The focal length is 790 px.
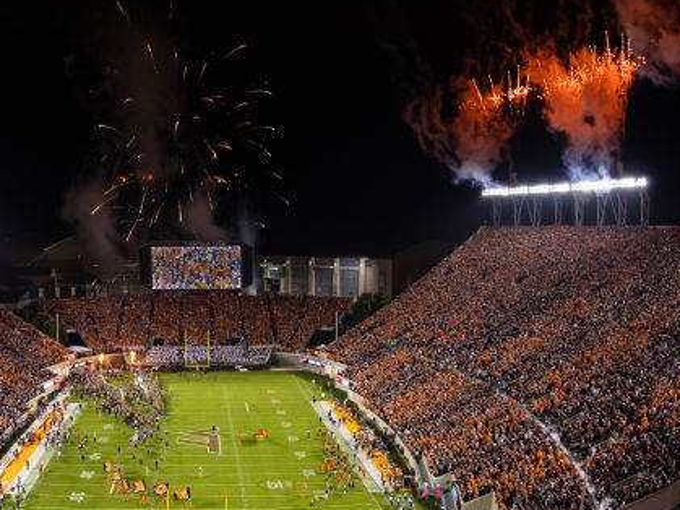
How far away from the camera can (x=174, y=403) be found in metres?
49.9

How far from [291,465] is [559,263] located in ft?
89.3

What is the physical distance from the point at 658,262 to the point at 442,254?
3116 cm

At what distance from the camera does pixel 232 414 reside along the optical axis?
1858 inches

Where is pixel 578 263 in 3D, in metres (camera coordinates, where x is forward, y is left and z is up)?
(54.94, -15.12, -0.66)

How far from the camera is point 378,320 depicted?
210ft

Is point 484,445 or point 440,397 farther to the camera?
point 440,397

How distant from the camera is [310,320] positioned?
7167cm

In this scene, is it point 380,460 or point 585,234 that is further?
point 585,234

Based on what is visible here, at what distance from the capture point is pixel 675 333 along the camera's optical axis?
3719 cm

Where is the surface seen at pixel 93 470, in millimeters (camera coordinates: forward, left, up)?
(35327, 11470, -10052)

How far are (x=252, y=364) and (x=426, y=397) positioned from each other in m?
24.9

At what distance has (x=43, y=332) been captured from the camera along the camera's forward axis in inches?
2471

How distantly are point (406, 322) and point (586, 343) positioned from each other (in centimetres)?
2013

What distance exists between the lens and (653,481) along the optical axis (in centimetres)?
2575

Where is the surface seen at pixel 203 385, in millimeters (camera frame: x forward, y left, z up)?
(56603, 9968, -9540)

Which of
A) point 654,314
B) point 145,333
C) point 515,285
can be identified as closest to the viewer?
point 654,314

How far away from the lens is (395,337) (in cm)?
5802

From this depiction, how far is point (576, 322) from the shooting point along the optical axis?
44514mm

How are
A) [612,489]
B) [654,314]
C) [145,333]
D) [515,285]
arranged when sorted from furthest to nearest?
[145,333]
[515,285]
[654,314]
[612,489]

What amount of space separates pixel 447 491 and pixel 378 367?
67.5 feet

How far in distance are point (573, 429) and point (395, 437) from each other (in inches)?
405

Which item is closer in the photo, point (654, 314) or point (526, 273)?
point (654, 314)
